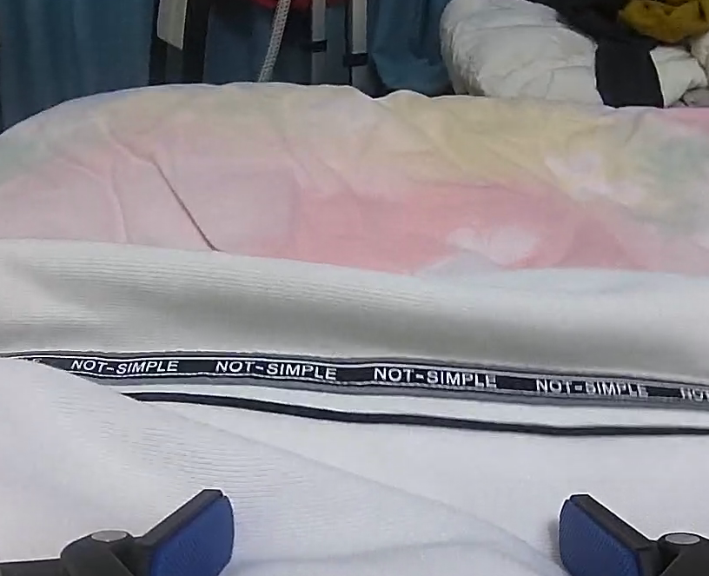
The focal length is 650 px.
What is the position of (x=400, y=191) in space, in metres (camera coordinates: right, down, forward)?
(0.030, -0.064, 0.427)

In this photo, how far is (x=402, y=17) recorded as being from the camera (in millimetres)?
1475

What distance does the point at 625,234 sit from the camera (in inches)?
15.32

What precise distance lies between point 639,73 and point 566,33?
7.34 inches

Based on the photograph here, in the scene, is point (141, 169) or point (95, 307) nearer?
point (95, 307)

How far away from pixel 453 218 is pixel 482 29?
2.974 feet

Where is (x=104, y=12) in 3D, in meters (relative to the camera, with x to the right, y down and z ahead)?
(-0.659, -0.733, 1.509)

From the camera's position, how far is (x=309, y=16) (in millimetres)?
1439

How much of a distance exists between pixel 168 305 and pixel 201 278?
1.7cm

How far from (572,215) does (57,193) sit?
0.34m

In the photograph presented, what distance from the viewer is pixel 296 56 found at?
148.6 cm

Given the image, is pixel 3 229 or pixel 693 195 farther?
pixel 693 195

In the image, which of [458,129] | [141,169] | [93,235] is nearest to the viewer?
[93,235]

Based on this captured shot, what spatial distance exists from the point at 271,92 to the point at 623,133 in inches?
12.56

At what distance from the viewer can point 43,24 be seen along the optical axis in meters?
1.51

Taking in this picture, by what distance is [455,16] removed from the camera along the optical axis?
4.070 feet

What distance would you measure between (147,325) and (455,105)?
42.0cm

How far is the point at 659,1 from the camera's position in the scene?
1114mm

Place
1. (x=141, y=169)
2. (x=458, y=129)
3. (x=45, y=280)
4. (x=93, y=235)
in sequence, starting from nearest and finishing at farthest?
(x=45, y=280) → (x=93, y=235) → (x=141, y=169) → (x=458, y=129)

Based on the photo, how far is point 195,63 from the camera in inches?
45.23

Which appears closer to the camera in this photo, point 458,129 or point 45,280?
point 45,280

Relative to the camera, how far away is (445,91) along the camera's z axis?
1.40 meters

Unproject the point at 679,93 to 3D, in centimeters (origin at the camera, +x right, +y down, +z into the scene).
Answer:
(57.0, -36.3, 102.2)
